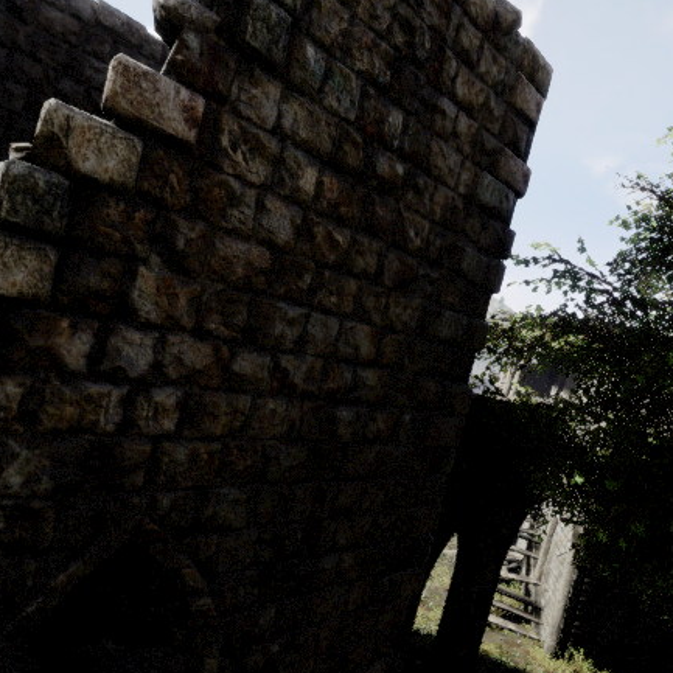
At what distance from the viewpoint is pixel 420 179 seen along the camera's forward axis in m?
5.14

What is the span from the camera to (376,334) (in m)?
5.16

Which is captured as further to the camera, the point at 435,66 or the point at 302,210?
the point at 435,66

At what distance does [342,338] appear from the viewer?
16.0 feet

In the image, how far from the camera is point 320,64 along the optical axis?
13.6 ft

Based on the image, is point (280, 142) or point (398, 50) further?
point (398, 50)

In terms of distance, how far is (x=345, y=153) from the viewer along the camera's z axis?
447cm

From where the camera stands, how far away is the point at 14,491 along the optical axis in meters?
3.30

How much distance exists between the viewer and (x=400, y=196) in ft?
16.4

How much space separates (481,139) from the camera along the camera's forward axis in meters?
5.65

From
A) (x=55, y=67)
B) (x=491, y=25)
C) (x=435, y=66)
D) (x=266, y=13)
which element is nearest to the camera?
(x=266, y=13)

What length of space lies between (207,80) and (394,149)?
1920 mm

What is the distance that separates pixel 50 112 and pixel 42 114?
0.05 m

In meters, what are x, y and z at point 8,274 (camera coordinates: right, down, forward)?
(-1.89, -0.36, 3.01)

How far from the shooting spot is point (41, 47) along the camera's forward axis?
7.56 m

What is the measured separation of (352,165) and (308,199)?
582 millimetres

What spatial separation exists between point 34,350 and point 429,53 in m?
4.33

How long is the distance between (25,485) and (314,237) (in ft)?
9.25

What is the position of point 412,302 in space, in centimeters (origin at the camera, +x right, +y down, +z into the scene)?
(85, -37, 543)

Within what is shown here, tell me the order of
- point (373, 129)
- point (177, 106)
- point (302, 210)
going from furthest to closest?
point (373, 129) > point (302, 210) > point (177, 106)

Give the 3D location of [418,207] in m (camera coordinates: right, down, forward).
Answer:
(0.88, -1.35, 5.20)

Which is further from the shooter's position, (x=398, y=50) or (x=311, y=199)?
(x=398, y=50)

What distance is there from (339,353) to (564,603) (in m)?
12.3
